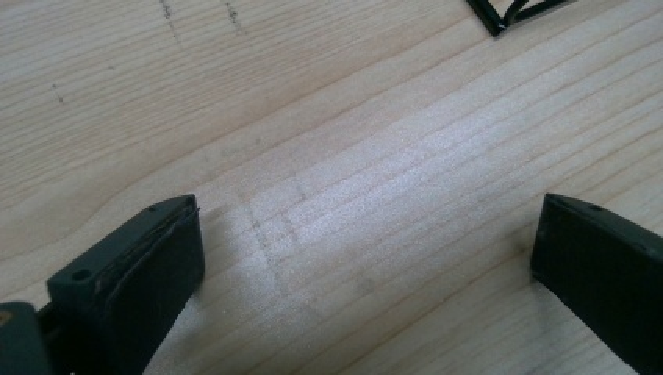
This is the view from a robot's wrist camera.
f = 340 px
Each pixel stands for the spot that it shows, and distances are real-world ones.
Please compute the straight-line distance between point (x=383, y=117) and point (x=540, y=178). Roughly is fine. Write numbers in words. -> five centimetres
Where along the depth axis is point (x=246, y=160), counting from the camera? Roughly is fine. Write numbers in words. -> eleven centimetres
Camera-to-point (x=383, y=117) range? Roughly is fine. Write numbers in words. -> eleven centimetres
